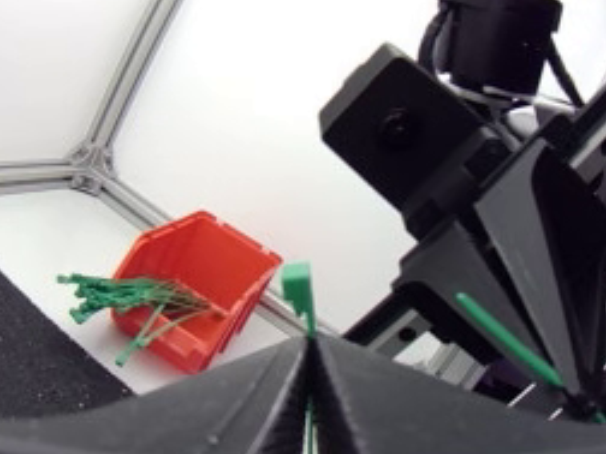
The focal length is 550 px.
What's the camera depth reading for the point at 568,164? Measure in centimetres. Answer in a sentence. The z-distance from the camera to the point at 568,164 is 17.1 centimetres.
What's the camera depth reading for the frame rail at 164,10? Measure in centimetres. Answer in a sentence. The z-distance from the camera to the frame rail at 164,10 is 86.7 centimetres.
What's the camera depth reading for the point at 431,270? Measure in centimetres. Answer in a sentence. The z-distance from the camera to the point at 431,270 is 16.7 centimetres.
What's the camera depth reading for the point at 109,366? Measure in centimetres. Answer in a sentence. The z-distance from the camera to the point at 109,366 is 56.5 centimetres.
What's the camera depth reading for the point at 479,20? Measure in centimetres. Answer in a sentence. The z-distance from the camera to the point at 479,20 is 22.6 centimetres.
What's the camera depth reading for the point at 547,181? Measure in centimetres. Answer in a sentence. The z-distance from the camera to the point at 547,181 is 15.6 centimetres.
